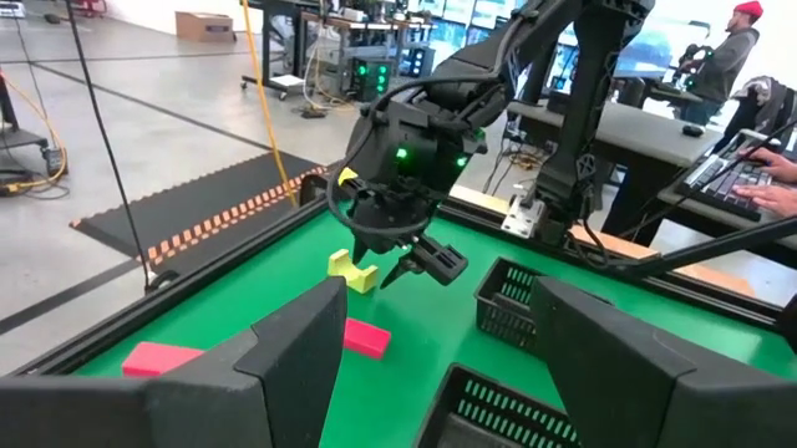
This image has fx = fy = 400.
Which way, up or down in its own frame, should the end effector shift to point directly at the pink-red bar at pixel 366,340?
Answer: down
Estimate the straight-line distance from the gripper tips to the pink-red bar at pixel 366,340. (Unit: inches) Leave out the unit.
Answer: 14
